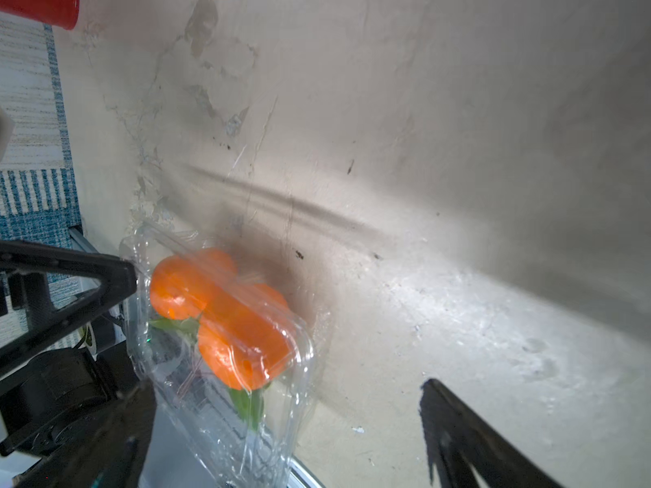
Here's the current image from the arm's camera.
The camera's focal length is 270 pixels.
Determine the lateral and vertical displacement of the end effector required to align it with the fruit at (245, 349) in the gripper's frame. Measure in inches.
left 1.0in, down 1.3in

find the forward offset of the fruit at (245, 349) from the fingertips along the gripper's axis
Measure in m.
about 0.052m

